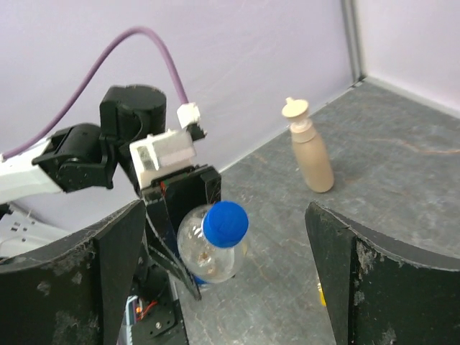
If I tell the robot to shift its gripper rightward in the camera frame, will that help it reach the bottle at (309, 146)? yes
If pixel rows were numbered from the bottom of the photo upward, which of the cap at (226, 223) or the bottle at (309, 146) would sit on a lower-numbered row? the cap
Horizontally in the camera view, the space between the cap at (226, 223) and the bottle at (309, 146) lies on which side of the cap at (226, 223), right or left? right
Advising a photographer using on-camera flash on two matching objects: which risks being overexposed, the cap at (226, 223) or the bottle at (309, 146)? the cap
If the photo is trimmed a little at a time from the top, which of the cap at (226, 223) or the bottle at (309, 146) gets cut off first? the bottle
